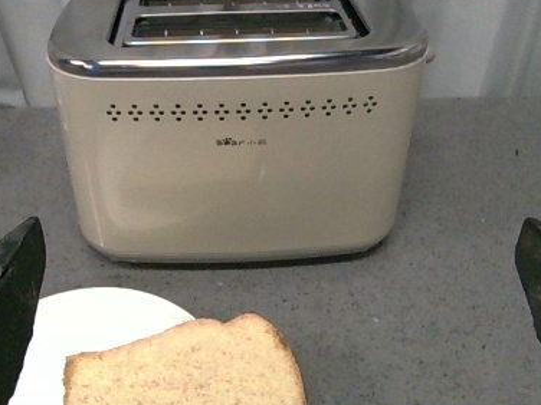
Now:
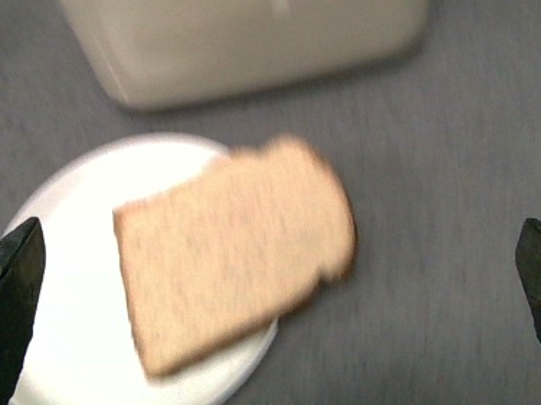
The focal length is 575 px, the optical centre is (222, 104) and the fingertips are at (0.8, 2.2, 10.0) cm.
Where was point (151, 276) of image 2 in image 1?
out of view
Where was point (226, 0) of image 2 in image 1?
[217, 173]
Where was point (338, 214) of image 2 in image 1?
[293, 402]
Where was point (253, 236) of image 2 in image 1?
out of view
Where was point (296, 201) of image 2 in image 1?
[253, 380]
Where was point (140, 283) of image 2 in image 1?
out of view
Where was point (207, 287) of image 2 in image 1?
out of view
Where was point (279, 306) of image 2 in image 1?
out of view
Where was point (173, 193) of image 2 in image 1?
[131, 350]
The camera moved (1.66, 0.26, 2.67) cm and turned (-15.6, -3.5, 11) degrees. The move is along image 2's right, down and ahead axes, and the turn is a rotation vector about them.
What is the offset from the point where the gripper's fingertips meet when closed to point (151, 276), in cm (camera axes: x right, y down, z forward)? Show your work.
In image 1: out of view, so can't triangulate
Estimated depth: about 32.4 cm
Right of the camera = (x - centre x) * depth / focal length = (151 - 222) * 32.4 / 575 = -4.0 cm
Down from the camera = (y - centre y) * depth / focal length = (276 - 104) * 32.4 / 575 = 9.7 cm
From the fingertips = (right, down, depth) - fingertips = (-4.0, 9.7, 32.4) - (0.8, 2.2, 10.0) = (-4.8, 7.5, 22.4) cm
Would closing now pinch that exact spot? no
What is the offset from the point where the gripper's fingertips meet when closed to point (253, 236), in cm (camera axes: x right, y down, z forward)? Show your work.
In image 1: out of view, so can't triangulate
Estimated depth: about 31.9 cm
Right of the camera = (x - centre x) * depth / focal length = (253 - 222) * 31.9 / 575 = 1.7 cm
Down from the camera = (y - centre y) * depth / focal length = (236 - 104) * 31.9 / 575 = 7.3 cm
From the fingertips = (right, down, depth) - fingertips = (1.7, 7.3, 31.9) - (0.8, 2.2, 10.0) = (0.9, 5.1, 21.9) cm
Would closing now pinch that exact spot? no
